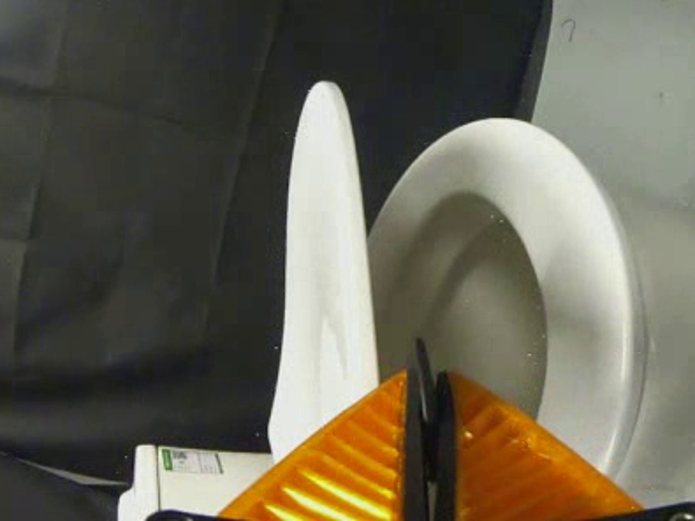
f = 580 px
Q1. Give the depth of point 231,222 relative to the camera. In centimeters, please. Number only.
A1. 108.3

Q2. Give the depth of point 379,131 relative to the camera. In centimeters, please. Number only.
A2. 110.1

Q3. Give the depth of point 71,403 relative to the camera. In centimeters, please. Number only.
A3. 110.9

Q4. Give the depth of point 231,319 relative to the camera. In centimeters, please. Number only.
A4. 114.0

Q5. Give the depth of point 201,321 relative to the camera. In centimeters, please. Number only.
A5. 112.6

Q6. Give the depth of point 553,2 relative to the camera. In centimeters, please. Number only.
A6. 107.1

